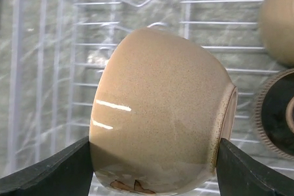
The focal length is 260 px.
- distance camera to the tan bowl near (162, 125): 13 centimetres
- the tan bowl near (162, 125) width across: 8 centimetres
